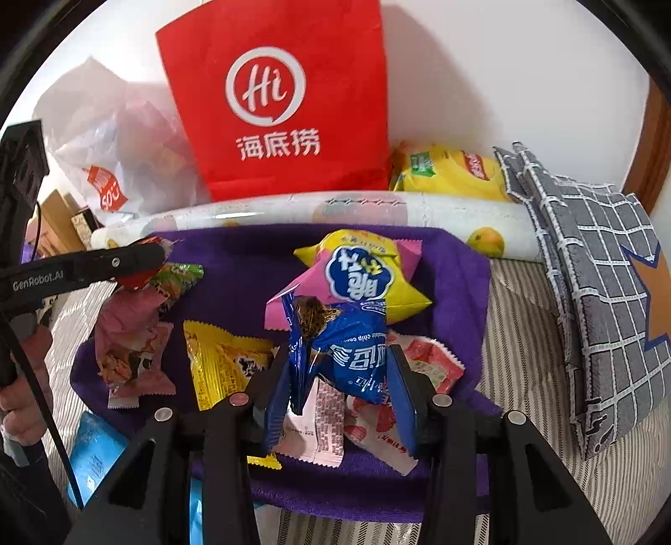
Prompt: Between the crumpled blue snack packet near (348, 356) and the purple cloth near (243, 260), which is nearer the lens?
Response: crumpled blue snack packet

Prompt: For this photo, is the red paper bag near (277, 105) or the point at (149, 347) closer to the camera?
Response: point at (149, 347)

Prompt: Which is farther away in this picture, the yellow chip bag near (449, 172) or the pink-and-yellow packet near (361, 273)?
Response: yellow chip bag

Prompt: What is the distance between the camera and the yellow packet near (218, 365)? I need it in centimetres. Number only.
Response: 12.4

Prompt: Can you estimate how far the point at (163, 157) is from the yellow chip bag near (449, 172)? I need it in centimetres. Number only.
Response: 35.4

